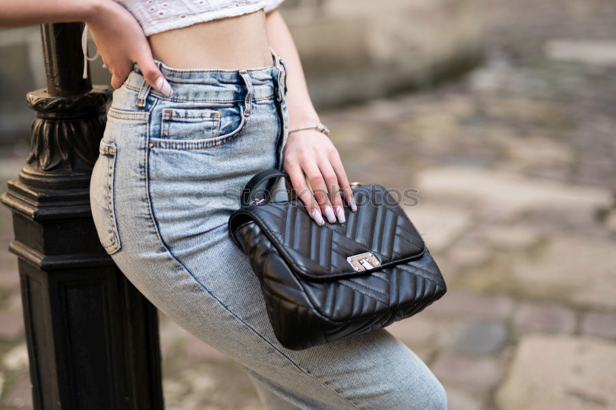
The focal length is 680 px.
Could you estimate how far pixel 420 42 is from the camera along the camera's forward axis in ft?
21.3

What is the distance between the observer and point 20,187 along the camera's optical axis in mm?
1427

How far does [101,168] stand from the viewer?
116 cm

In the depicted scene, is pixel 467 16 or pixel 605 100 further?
pixel 467 16

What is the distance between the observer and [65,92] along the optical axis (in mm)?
1411

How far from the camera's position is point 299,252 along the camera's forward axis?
43.6 inches

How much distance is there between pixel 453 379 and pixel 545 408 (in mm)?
322

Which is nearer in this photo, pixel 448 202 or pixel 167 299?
pixel 167 299

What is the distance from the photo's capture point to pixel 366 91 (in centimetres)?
621

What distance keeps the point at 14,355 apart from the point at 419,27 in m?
4.94

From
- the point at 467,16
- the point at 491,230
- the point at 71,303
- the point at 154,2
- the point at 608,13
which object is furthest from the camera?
the point at 608,13

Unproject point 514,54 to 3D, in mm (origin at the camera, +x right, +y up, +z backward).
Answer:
(2454, 1798, -8121)

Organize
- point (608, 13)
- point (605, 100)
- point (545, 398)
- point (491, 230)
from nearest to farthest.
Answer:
point (545, 398), point (491, 230), point (605, 100), point (608, 13)

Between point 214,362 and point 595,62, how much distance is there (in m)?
6.37

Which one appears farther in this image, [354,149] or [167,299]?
[354,149]

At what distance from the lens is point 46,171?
1397 mm

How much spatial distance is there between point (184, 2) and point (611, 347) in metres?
2.18

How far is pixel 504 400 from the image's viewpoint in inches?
92.0

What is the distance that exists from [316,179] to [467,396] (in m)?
1.42

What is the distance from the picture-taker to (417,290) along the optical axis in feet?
3.87

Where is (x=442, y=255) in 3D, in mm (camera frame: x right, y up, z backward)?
(652, -248, -3326)

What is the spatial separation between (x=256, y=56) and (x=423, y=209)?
2.74 m

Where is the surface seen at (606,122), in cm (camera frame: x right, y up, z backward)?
(236, 66, -541)
